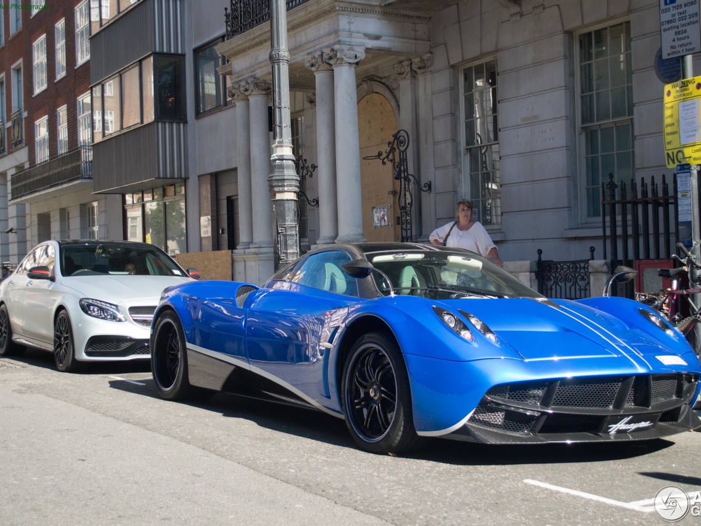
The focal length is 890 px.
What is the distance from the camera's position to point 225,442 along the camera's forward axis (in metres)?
6.14

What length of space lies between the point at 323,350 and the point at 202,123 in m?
18.4

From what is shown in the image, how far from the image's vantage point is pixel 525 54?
553 inches

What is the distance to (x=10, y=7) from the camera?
125 feet

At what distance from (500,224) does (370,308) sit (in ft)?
31.2

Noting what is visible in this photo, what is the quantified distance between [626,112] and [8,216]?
34.3 meters

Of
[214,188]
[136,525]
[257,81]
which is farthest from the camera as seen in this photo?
[214,188]

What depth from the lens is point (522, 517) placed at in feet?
13.7

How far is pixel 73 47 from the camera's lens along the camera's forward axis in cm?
3107

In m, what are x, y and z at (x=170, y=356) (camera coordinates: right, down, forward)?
(-1.67, 0.87, 8.26)

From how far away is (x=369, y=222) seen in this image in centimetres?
1778

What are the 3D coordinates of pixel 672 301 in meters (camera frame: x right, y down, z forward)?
(2.79, 0.34, 7.71)

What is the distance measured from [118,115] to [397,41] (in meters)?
12.9

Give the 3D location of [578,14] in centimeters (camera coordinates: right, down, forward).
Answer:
(335, -365, 1311)

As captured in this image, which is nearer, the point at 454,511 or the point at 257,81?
the point at 454,511

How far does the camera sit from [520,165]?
46.6 feet

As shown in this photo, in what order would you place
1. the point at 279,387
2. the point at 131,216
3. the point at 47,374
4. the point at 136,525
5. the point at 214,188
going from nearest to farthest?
the point at 136,525 → the point at 279,387 → the point at 47,374 → the point at 214,188 → the point at 131,216

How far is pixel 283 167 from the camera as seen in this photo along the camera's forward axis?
10.7 meters

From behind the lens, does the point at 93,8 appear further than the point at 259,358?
Yes

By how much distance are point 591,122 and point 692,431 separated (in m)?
7.59

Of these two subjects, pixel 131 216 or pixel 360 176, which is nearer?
pixel 360 176

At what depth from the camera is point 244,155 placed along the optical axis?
1944cm

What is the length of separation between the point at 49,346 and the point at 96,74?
18.2 meters
